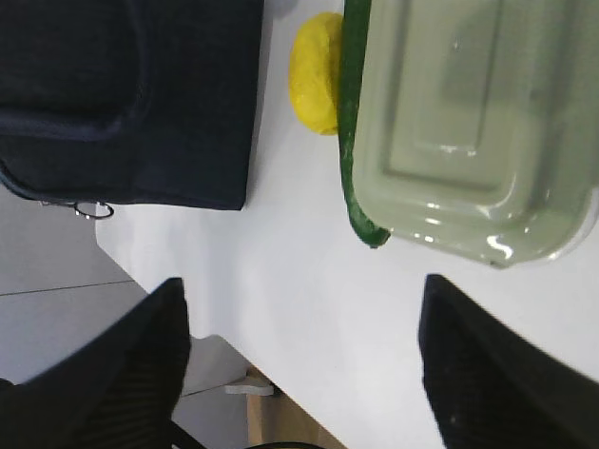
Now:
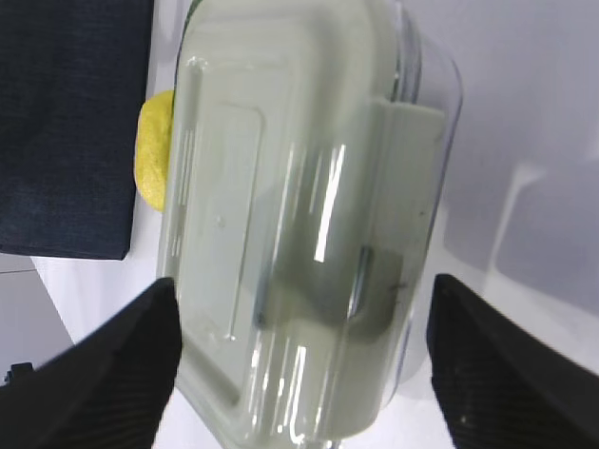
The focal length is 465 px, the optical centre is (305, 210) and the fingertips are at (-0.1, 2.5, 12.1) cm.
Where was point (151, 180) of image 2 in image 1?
[311, 92]
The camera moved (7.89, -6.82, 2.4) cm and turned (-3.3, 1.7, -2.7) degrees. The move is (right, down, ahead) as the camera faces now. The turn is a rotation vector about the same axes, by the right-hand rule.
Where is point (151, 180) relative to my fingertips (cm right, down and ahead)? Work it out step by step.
Same point in image 1: (311, 92)
Lens distortion: small
With the camera's turn undone = (311, 92) rotated by (3.3, -1.7, 2.7) degrees = (303, 63)
Shift in x = 303 - 151 = 152 px
Pixels from centre = 303 - 305 = -2 px
Depth = (focal length * move right - pixels from centre * move ahead) / shift = (465 * 7.89 - (-2) * 2.4) / 152 = (3668.85 - (-4.8)) / 152 = 3673.65 / 152 = 24.2 cm
Right of the camera = (x - centre x) * depth / focal length = (151 - 305) * 24.2 / 465 = -8.0 cm
Down from the camera = (y - centre y) * depth / focal length = (180 - 210) * 24.2 / 465 = -1.6 cm
From the fingertips = (right, down, depth) - fingertips = (-8.0, -1.6, 24.2) - (-0.1, 2.5, 12.1) = (-7.9, -4.1, 12.1) cm
Between the fingers? no
